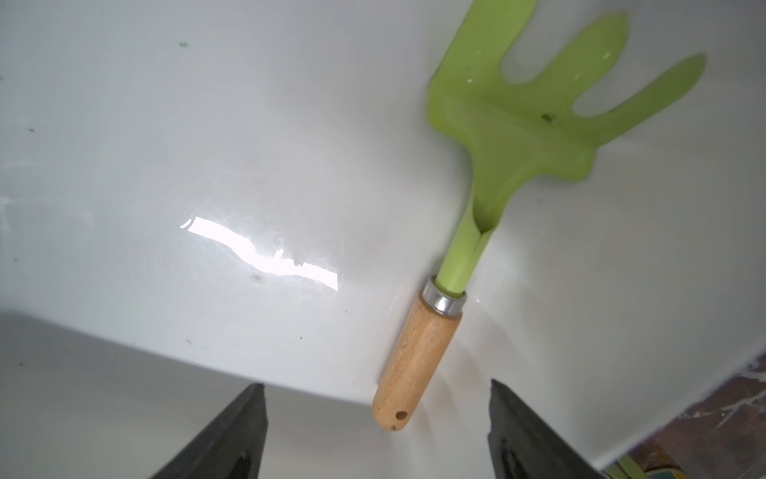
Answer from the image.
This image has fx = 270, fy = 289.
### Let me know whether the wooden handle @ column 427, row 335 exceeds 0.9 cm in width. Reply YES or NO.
YES.

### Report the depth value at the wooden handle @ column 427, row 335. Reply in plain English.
The camera is separated from the wooden handle @ column 427, row 335 by 12.5 cm.

